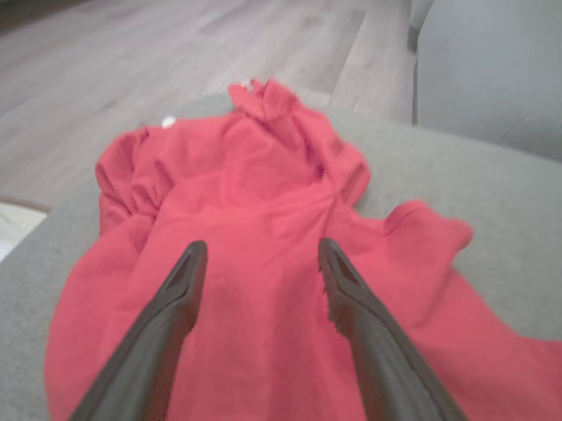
Prompt: What's the distance from my viewpoint to the garment at column 262, row 234 (millimetres)?
Response: 137 mm

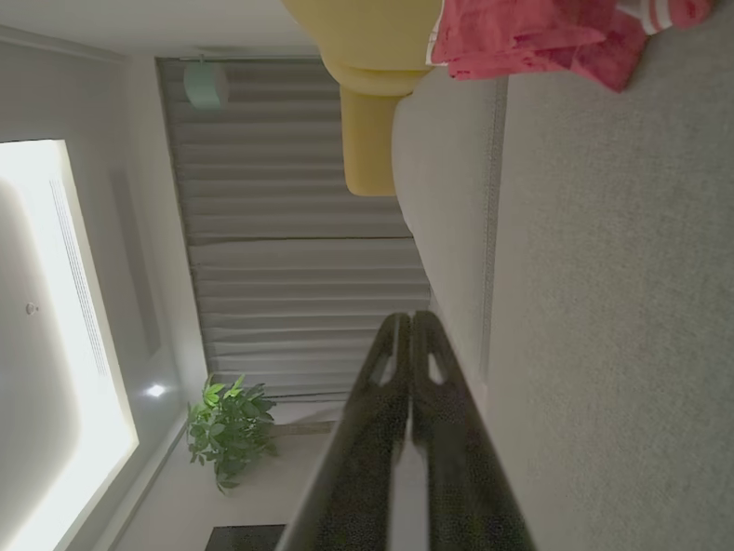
Prompt: What's the distance from my viewpoint to the spot at column 540, row 194 (millimetres)?
Response: 286 mm

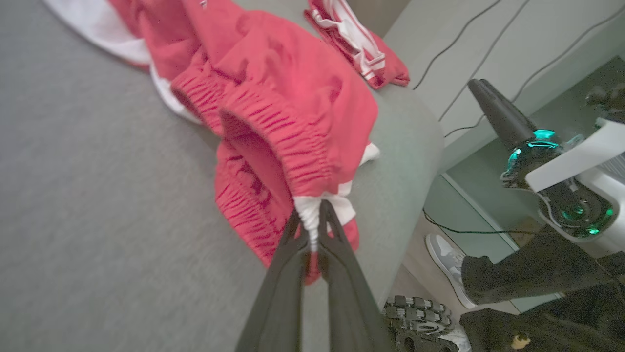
Prompt: What's the distance from my viewpoint to the spot at column 82, row 62 (millimetres)?
Response: 155 mm

